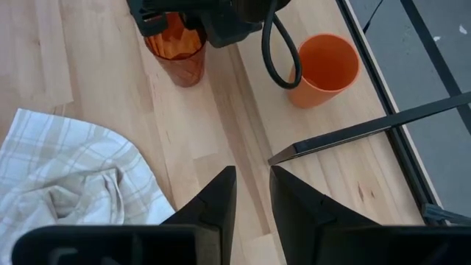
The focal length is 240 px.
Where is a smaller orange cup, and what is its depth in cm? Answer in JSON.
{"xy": [329, 57], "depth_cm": 32.6}
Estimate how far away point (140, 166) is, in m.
0.400
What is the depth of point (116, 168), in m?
0.392
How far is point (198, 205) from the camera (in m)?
0.069
